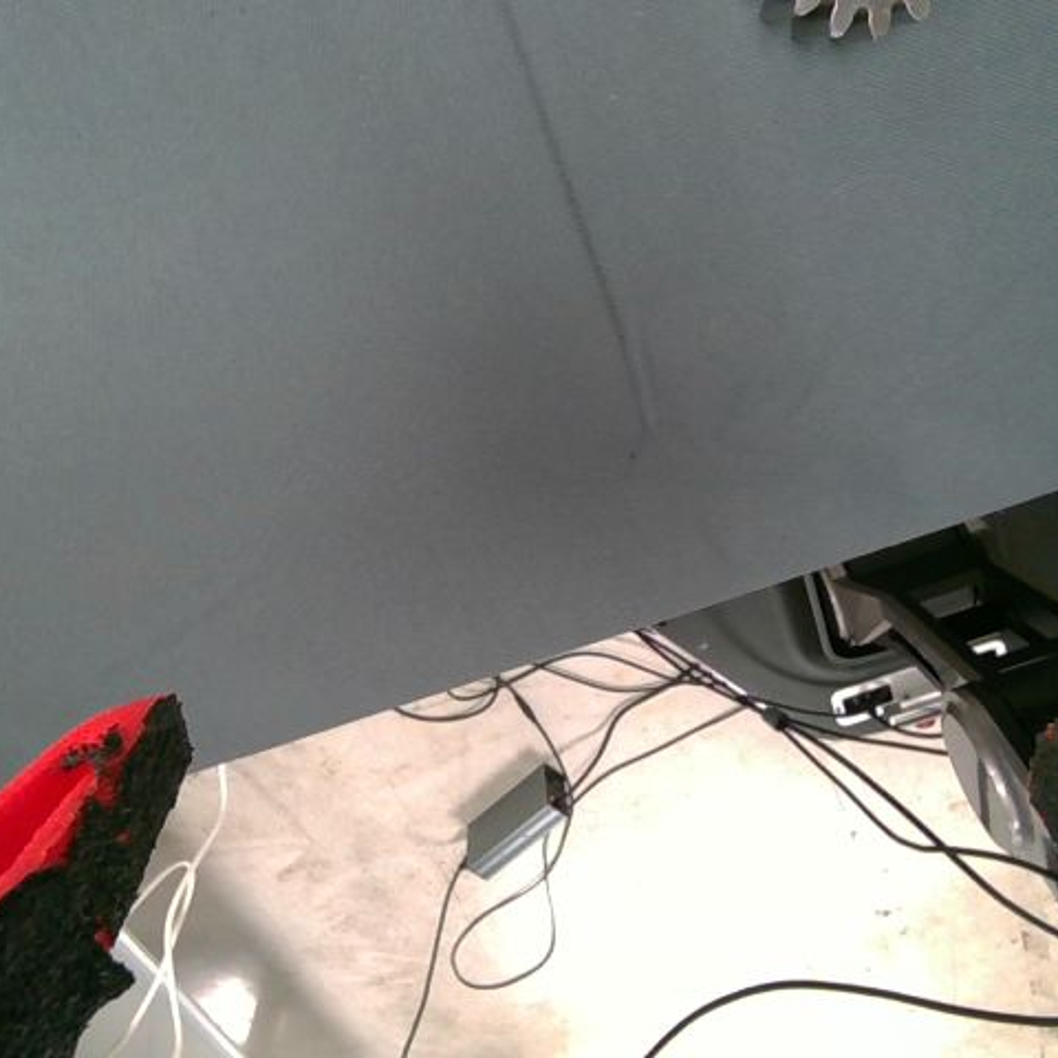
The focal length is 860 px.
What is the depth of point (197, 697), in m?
0.319
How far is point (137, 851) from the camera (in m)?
0.085
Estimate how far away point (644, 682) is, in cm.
145.5
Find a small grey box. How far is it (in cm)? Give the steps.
Position in the image: (534, 805)
Edges: (465, 864), (563, 782)
Size in pixels = √((563 - 465)² + (864 - 782)²) = 128 px
True size ≈ 23.9 cm
Depth = focal length × true size / size in pixels = 860 × 23.9 / 128 = 160.6 cm
